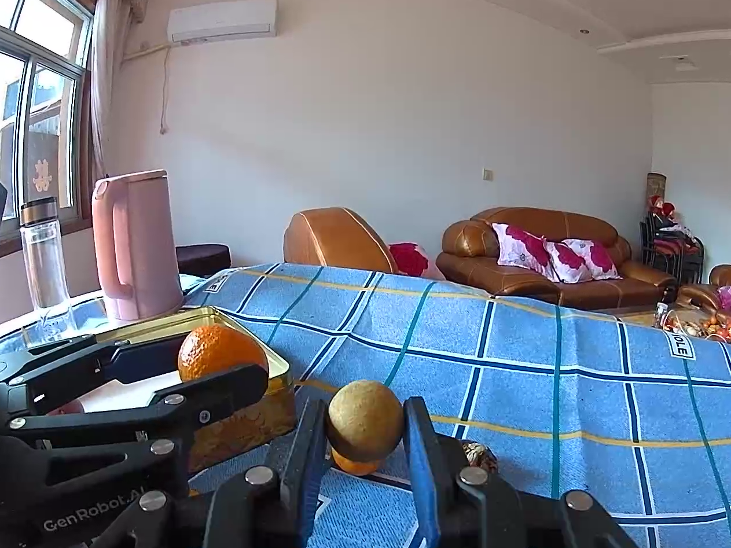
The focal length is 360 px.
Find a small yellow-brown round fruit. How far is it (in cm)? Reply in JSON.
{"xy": [365, 414], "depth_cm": 10.7}
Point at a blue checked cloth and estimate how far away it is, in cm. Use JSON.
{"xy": [616, 412], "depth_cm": 24.3}
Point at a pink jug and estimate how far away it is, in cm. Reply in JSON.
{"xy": [133, 239], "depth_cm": 41.9}
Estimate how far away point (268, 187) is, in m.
2.348
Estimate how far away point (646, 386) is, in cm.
25.2
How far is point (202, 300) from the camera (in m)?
0.492
